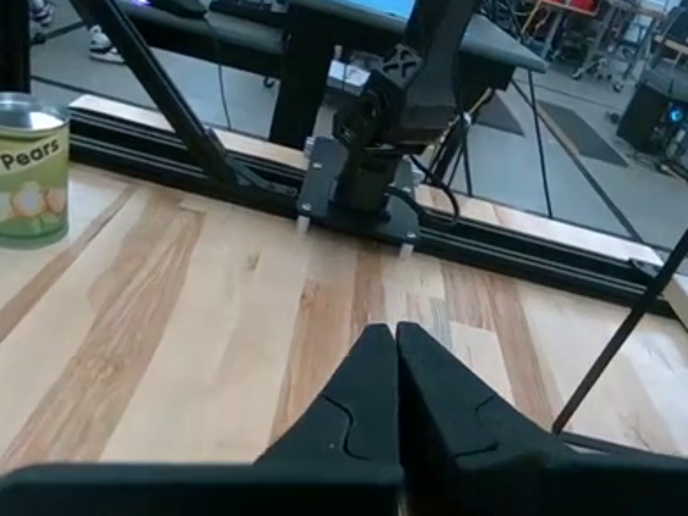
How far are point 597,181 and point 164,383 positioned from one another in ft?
12.43

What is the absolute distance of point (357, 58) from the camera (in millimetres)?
984

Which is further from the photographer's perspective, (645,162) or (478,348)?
(645,162)

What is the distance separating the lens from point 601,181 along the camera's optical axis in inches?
145.37

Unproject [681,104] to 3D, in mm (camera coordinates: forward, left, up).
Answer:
(4297, -2528, 1152)

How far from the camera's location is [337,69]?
100.5cm

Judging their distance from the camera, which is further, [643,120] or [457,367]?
[643,120]

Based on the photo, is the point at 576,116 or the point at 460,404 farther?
the point at 576,116

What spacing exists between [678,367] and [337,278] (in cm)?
33.1

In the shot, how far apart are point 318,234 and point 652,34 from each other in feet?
16.01

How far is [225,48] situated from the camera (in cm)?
94.8

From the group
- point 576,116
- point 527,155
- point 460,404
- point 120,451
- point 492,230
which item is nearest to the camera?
point 460,404

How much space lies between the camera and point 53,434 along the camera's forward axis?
312mm

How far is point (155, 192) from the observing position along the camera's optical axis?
560 millimetres

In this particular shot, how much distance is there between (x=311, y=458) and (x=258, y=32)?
102.2 centimetres

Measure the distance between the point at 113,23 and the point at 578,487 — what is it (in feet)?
1.82

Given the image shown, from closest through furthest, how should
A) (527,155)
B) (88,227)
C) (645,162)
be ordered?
(88,227) < (527,155) < (645,162)

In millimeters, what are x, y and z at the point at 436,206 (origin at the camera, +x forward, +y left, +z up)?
(683, -109, 62)

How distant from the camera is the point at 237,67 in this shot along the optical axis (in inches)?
38.14

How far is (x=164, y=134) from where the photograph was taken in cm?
63.9

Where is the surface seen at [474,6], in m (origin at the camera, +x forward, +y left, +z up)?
(0.481, -0.110, 0.213)

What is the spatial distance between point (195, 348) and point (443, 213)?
1.157ft

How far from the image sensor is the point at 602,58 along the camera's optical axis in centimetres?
470.0
